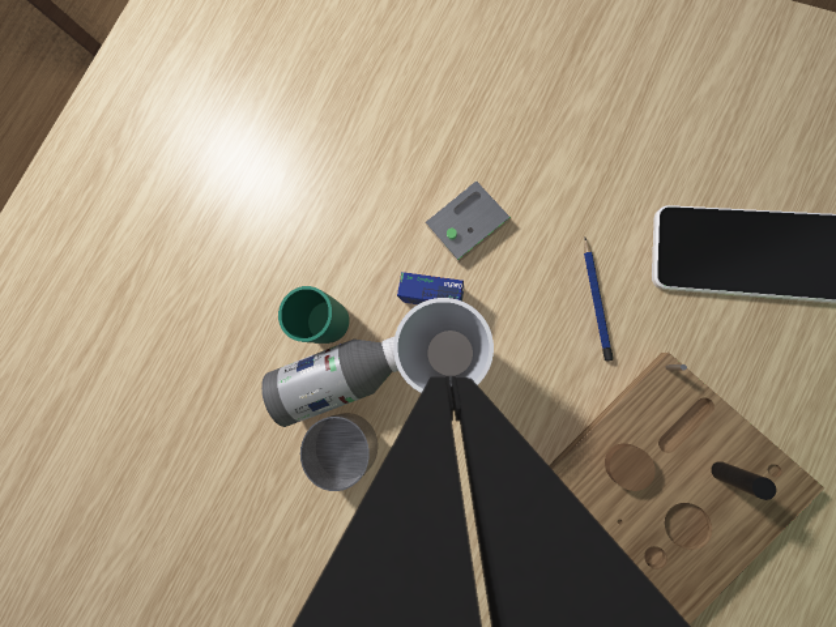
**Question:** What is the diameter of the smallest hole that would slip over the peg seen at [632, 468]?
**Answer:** Approx. 3 cm.

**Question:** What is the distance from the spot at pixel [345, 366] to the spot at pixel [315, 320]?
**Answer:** Approx. 8 cm.

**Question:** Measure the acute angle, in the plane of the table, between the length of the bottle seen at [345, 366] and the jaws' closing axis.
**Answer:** Approx. 22 deg.

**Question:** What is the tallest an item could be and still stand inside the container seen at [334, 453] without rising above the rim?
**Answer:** Approx. 3 cm.

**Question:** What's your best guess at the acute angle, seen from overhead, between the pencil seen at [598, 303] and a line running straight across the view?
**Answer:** Approx. 83 deg.

